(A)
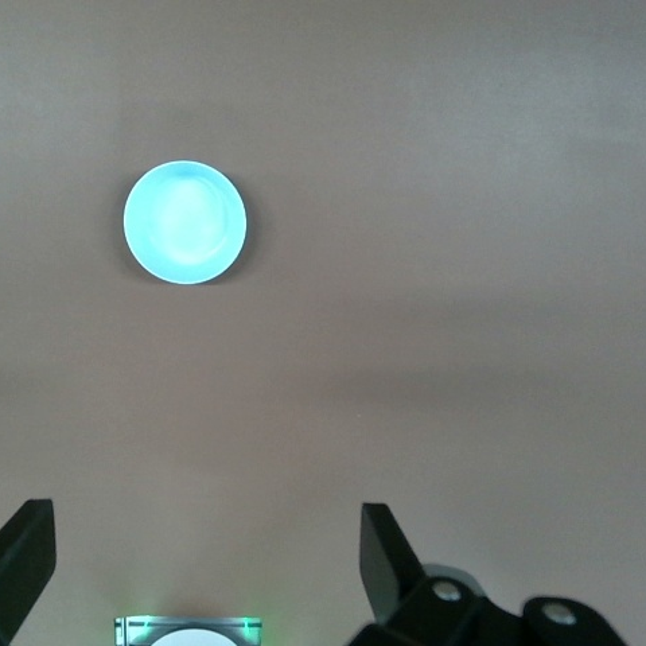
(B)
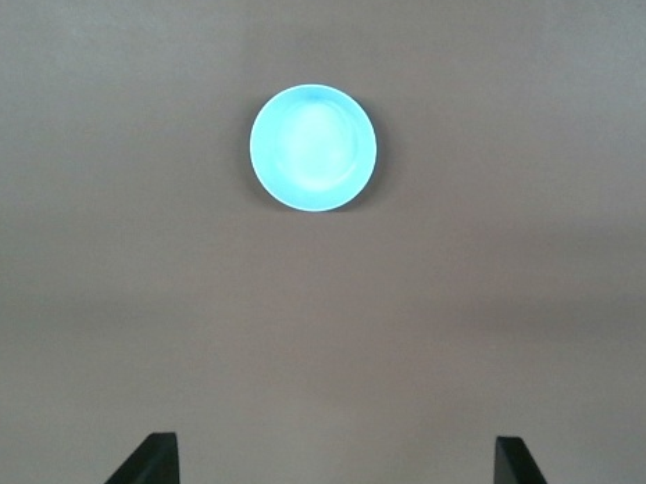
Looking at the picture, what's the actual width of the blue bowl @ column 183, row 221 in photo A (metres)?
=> 0.124 meters.
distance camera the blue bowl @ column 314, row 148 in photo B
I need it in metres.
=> 0.553 meters.
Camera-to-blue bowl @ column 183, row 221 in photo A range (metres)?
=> 0.552 meters.
